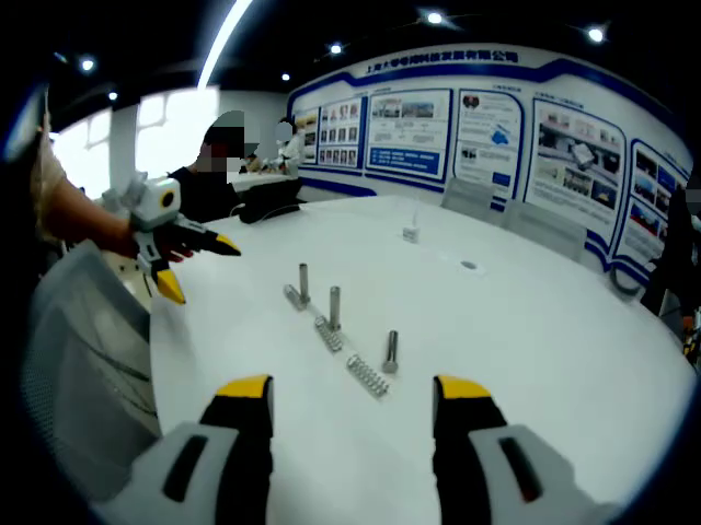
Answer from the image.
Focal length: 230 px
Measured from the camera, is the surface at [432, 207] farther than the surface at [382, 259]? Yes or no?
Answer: yes
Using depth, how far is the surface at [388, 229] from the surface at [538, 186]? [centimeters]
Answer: 174.2 cm
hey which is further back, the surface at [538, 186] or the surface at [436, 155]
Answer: the surface at [436, 155]
